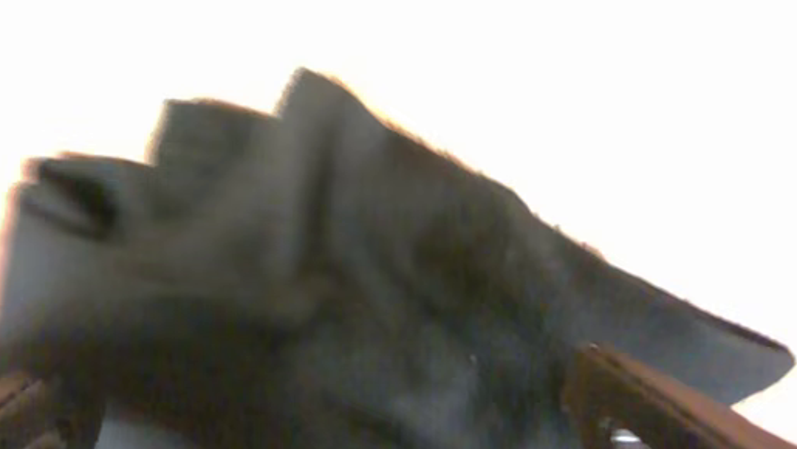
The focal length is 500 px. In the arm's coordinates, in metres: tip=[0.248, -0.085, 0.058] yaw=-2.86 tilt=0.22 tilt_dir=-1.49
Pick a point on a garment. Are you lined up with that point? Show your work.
Garment: at (313, 296)
Spot straight below the gripper: (329, 242)
Gap right in the picture ~ -0.006 m
Gap up in the picture ~ -0.019 m
Picture right, in the arm's axes = (cos(yaw), sin(yaw)) = (cos(-2.86), sin(-2.86)) = (-0.961, -0.278)
Picture up, in the arm's axes = (-sin(yaw), cos(yaw)) = (0.278, -0.961)
Move = gap right * picture right + gap up * picture up = -0.006 * (-0.961, -0.278) + (-0.019) * (0.278, -0.961) = (0.000, 0.020) m
Target = tip + move = (0.248, -0.085) + (0.000, 0.020) = (0.248, -0.065) m
Length of the move = sqrt(0.000**2 + 0.020**2) = 0.02000 m
Lined up (within 0.02 m)? 0.02000 >= 0.02, so no
